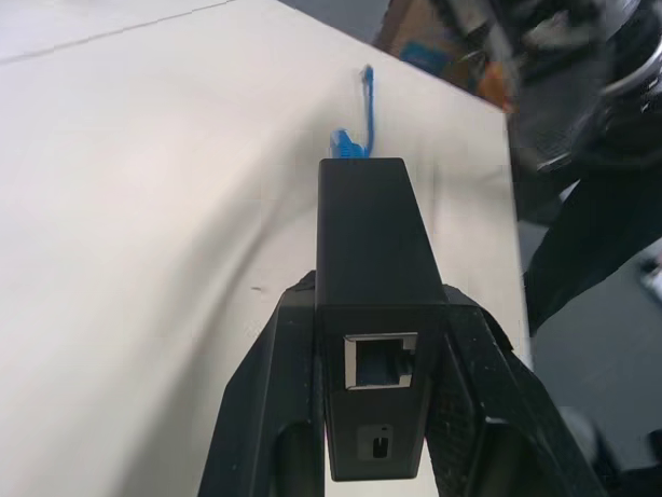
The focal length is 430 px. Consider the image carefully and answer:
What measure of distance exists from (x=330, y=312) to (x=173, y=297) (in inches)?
6.01

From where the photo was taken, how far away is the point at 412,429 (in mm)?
80

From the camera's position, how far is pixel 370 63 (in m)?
0.526

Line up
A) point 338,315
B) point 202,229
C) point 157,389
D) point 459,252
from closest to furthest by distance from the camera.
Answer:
1. point 338,315
2. point 157,389
3. point 202,229
4. point 459,252

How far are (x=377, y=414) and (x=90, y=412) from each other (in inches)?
5.01

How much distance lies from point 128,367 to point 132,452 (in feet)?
0.112

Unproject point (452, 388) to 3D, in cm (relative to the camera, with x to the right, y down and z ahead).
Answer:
(1.9, 2.2, 6.7)

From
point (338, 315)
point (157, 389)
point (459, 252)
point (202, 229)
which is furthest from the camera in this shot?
point (459, 252)

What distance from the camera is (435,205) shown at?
342mm

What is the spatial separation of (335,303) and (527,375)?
0.102ft

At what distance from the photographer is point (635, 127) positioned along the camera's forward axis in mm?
299

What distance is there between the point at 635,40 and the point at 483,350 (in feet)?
0.924

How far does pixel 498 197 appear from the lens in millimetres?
395

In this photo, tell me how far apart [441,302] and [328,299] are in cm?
1.9

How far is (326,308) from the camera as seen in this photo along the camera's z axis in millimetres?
69

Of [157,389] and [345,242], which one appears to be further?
[157,389]

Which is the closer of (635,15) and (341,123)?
(635,15)

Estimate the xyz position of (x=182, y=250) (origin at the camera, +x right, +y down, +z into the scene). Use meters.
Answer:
(-0.078, 0.001, 0.223)

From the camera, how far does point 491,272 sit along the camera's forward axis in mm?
302

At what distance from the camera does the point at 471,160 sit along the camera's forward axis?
1.400ft

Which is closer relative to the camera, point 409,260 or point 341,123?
point 409,260

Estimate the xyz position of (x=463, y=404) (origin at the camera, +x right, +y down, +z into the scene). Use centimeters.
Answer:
(1.9, 2.3, 6.2)

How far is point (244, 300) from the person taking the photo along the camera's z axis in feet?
0.704
